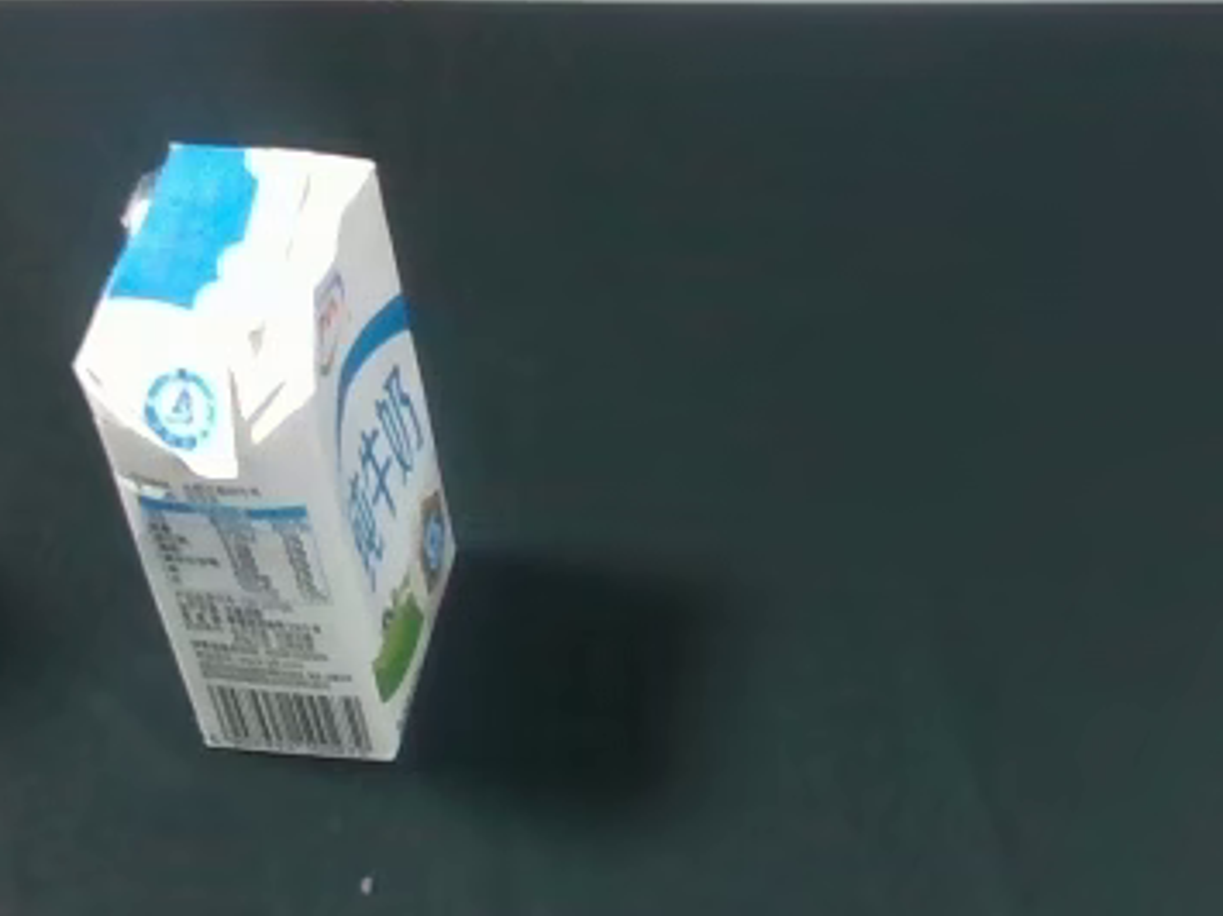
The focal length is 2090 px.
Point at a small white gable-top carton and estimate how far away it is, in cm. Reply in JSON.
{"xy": [260, 456], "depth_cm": 37.8}
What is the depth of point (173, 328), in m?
0.378
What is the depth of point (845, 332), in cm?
54.9
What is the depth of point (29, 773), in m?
0.447
